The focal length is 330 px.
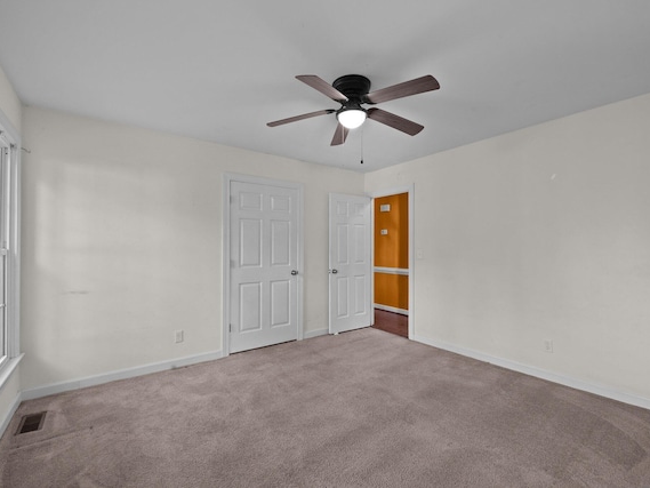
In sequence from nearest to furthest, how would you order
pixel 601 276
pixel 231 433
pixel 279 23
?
pixel 279 23, pixel 231 433, pixel 601 276

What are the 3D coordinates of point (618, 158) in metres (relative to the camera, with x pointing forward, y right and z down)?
(2.72, 2.43, -0.71)

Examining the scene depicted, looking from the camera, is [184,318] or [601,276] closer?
[601,276]

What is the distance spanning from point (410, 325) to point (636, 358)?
2284 mm

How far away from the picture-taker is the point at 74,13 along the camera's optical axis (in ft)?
5.61

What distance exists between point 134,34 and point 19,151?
5.50ft

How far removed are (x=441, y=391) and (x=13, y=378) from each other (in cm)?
343

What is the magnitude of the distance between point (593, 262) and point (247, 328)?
3575 millimetres

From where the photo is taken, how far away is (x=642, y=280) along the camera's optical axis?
2610 millimetres

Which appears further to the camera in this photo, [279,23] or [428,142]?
[428,142]

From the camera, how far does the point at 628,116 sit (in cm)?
267

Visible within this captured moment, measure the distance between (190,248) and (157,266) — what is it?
37 cm

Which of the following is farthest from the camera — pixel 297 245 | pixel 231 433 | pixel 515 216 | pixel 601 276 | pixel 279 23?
pixel 297 245

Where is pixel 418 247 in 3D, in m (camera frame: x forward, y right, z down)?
(4.40, 1.25, 0.05)

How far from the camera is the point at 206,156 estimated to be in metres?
3.70

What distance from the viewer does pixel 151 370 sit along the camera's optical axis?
10.9ft

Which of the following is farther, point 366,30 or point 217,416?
point 217,416

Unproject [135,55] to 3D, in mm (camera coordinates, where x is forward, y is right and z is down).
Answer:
(2072, -1189, -1182)

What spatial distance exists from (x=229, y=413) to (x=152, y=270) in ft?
5.49

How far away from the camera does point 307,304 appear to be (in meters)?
4.54

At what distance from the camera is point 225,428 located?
2332mm

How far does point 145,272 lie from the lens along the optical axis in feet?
10.9

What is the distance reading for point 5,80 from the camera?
2.31 m
